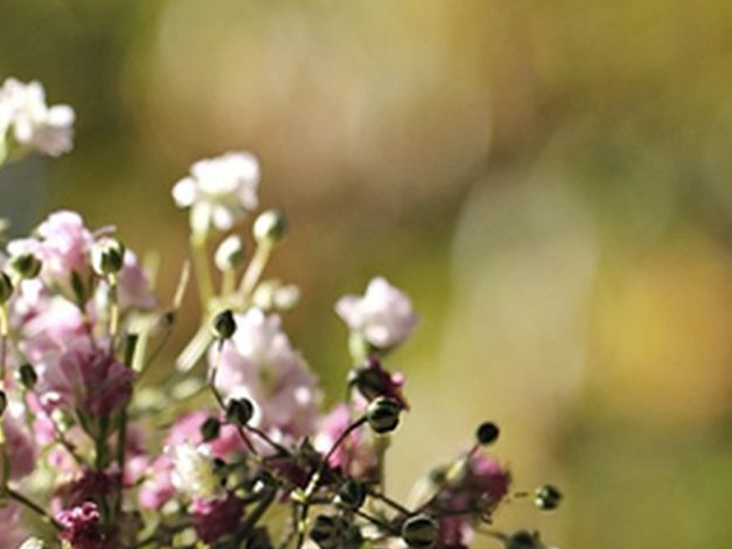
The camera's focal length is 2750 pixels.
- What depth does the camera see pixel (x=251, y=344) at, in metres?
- 0.242 m
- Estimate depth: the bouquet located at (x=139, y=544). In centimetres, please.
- 23.0 cm
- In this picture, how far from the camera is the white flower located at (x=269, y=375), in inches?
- 9.6 in
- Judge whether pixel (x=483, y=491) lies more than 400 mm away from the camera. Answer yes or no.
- no
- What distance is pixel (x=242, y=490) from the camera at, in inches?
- 8.8 in
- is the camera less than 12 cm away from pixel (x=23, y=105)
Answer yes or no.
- no
